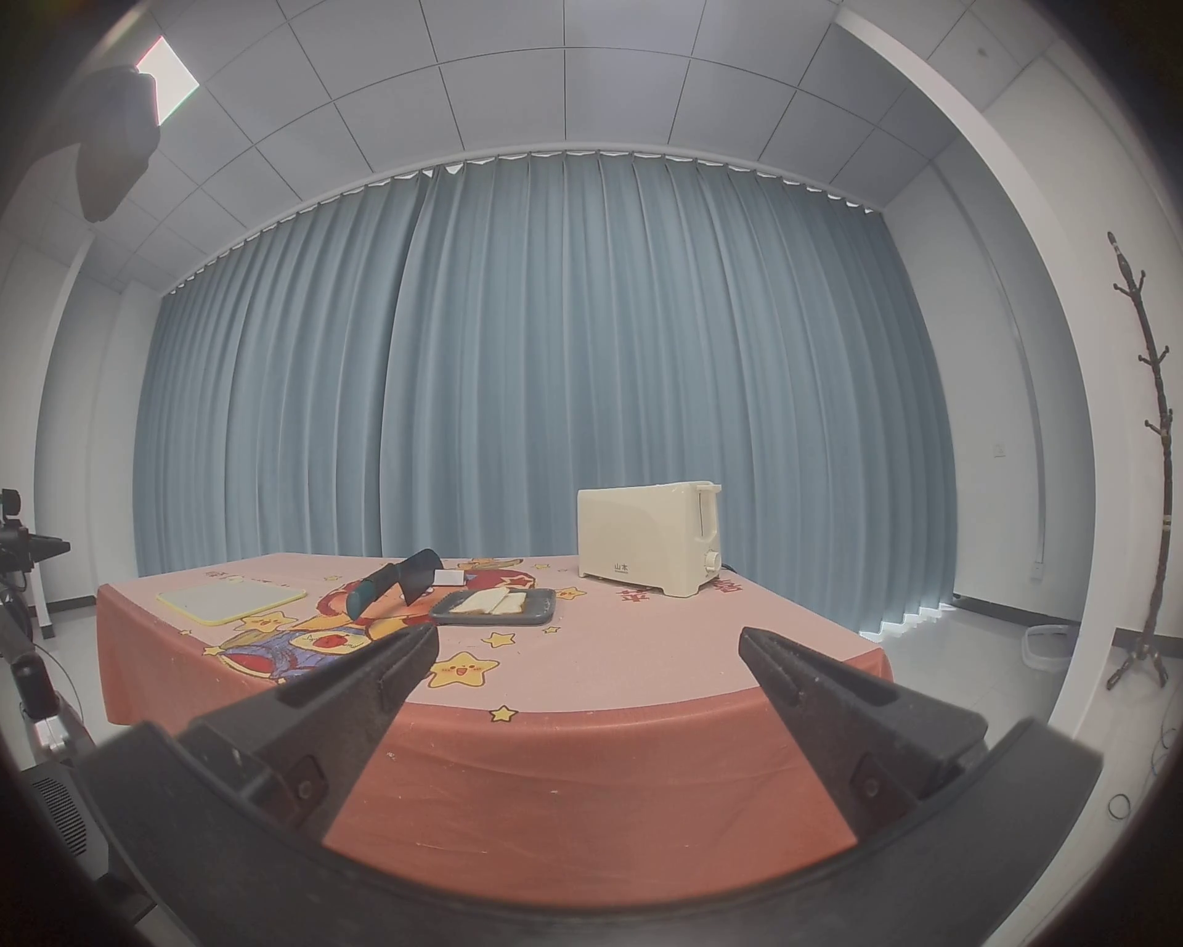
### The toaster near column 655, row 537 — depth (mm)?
Seen from the camera, the toaster near column 655, row 537 lies at a depth of 441 mm.

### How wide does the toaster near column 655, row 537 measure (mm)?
Edge to edge, the toaster near column 655, row 537 spans 147 mm.

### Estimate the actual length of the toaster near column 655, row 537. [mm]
The longest side of the toaster near column 655, row 537 is approximately 232 mm.

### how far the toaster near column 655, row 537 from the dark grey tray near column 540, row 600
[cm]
The direct distance between the toaster near column 655, row 537 and the dark grey tray near column 540, row 600 works out to 18.1 cm.

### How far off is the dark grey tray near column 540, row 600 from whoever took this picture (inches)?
Looking through the camera, the dark grey tray near column 540, row 600 is about 16.3 in away.

